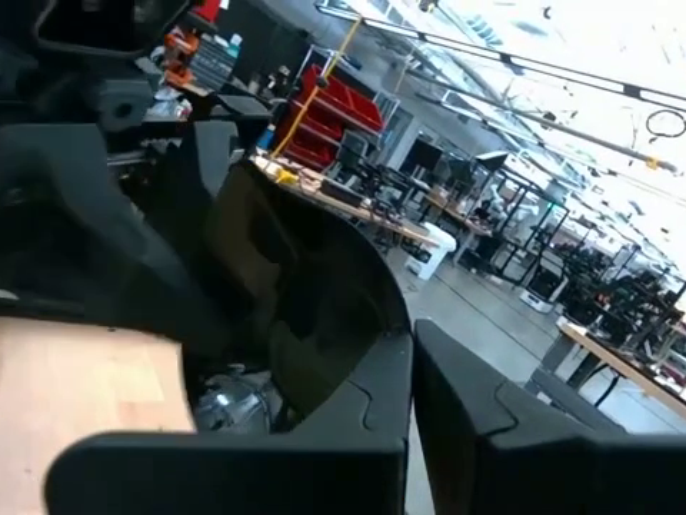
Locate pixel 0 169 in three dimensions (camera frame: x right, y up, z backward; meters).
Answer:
(-0.085, 0.022, -0.116)

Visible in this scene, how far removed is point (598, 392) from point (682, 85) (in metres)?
2.89

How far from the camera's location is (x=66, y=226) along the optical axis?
5.42 inches

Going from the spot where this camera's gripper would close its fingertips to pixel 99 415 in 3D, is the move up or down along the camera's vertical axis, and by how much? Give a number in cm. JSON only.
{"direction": "down", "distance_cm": 11.5}

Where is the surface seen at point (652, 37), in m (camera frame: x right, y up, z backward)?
(2.572, 1.824, -3.692)

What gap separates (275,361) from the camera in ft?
0.44

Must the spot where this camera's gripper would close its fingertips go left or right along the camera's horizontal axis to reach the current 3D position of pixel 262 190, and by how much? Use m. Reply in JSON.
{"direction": "left", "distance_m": 0.037}

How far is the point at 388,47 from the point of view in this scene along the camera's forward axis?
510.1 cm

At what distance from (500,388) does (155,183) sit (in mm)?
160

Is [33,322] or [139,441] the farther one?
[33,322]

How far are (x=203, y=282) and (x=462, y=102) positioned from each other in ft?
18.22

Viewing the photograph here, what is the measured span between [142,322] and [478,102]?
5597 mm

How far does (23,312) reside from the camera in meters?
0.45

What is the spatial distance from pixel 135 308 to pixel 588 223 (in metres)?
5.62

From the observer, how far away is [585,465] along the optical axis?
35 mm

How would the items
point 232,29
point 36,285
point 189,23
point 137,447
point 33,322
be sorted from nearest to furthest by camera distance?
point 137,447
point 36,285
point 33,322
point 189,23
point 232,29

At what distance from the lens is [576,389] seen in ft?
8.33

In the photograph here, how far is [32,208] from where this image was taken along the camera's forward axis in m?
0.13

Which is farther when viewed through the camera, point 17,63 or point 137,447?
point 17,63

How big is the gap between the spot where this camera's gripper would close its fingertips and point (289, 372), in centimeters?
3.9

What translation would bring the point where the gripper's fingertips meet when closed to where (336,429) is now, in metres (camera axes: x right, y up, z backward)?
(-0.016, -0.003, 0.050)

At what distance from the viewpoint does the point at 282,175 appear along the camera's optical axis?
86.17 inches

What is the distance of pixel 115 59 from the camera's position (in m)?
0.17

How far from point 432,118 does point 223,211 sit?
5477 millimetres

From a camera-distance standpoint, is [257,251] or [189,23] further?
[189,23]

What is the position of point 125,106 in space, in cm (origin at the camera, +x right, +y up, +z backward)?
(-8.1, 5.6, -17.4)

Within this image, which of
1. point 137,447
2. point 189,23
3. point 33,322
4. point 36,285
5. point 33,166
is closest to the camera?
point 137,447
